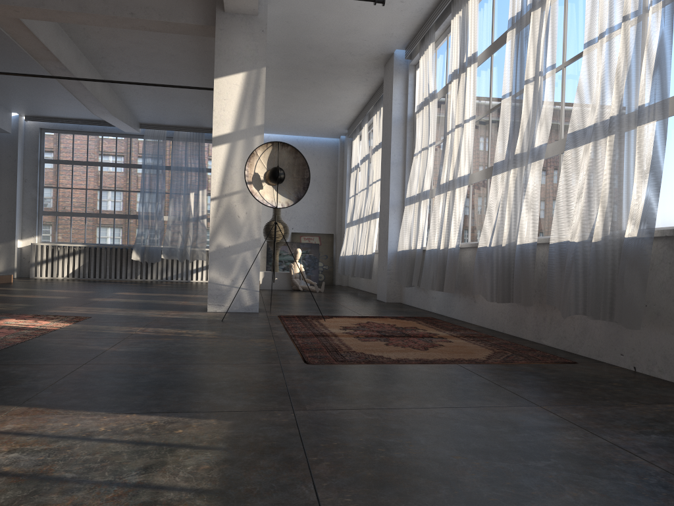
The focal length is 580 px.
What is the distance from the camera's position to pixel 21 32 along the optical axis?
762 cm

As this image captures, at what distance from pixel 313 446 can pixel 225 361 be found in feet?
5.59

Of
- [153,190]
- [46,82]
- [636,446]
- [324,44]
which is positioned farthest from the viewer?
[153,190]

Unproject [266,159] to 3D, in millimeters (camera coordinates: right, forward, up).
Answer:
(-1048, 6431, 1176)

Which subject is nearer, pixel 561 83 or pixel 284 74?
pixel 561 83

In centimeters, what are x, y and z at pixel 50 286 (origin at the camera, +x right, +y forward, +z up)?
(-589, 1102, -39)

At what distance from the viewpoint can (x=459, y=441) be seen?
206cm

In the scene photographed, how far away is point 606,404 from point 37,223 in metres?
15.1

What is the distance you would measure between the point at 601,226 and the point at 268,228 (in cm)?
952

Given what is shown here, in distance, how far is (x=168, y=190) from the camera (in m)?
15.1

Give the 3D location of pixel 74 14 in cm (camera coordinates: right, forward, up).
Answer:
(-328, 665, 287)

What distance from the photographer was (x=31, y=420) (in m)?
2.17

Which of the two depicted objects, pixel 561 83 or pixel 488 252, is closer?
pixel 561 83

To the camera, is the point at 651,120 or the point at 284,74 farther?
the point at 284,74

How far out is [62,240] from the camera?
14.7 meters

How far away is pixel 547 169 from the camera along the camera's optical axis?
197 inches

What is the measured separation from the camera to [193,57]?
9768mm

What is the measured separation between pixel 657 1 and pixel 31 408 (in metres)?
3.92

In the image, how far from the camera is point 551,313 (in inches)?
182

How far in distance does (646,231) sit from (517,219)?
170 centimetres

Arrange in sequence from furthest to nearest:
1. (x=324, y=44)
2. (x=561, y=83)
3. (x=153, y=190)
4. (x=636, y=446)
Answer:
1. (x=153, y=190)
2. (x=324, y=44)
3. (x=561, y=83)
4. (x=636, y=446)

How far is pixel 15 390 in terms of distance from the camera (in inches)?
103

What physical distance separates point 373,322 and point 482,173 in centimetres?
203
